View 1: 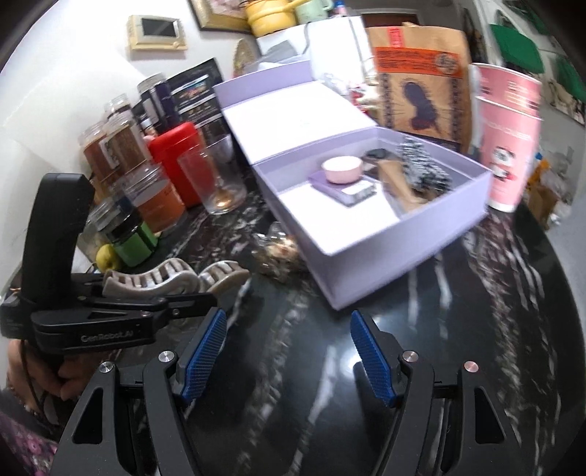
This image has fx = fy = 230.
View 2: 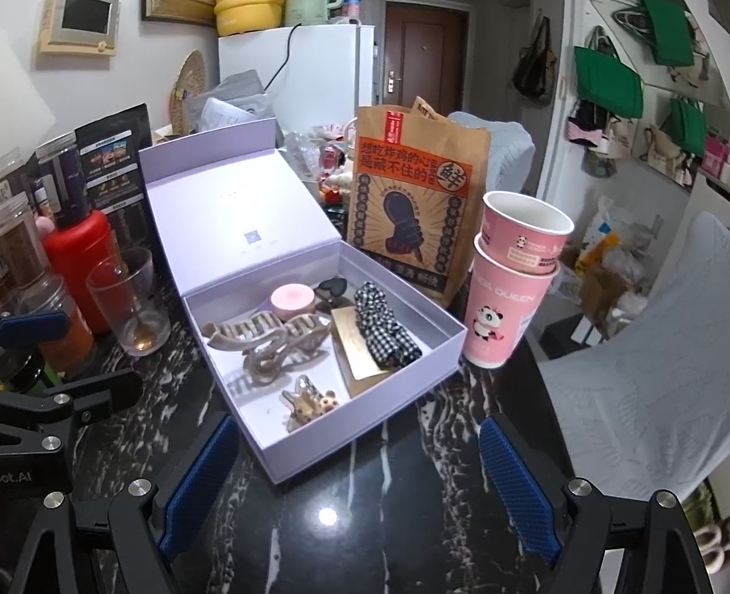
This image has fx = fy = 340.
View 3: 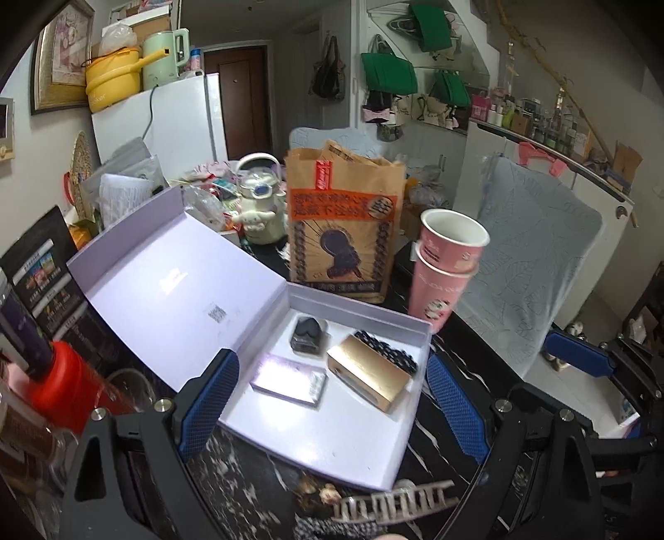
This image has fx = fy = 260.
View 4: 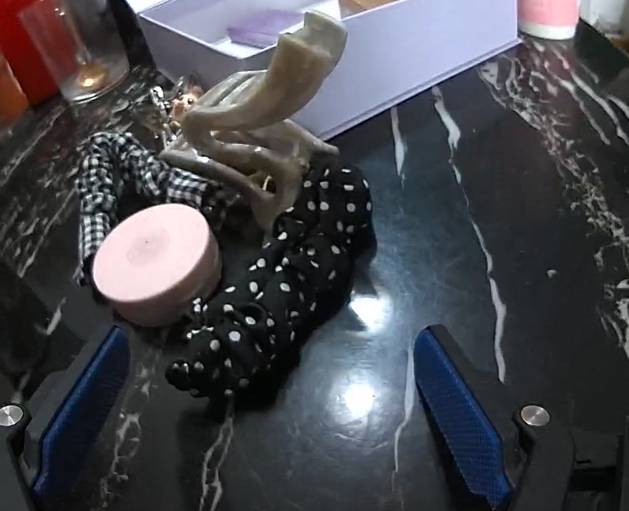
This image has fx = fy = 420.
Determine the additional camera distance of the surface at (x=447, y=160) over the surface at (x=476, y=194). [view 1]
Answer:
~0.053 m
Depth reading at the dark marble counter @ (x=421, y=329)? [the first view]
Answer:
~0.138 m
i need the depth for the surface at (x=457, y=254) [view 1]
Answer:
~0.171 m
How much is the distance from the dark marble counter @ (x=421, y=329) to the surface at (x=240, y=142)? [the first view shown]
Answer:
~0.348 m
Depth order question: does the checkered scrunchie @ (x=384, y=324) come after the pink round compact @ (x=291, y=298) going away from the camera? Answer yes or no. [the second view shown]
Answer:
no
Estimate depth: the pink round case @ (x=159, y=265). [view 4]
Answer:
~0.141 m
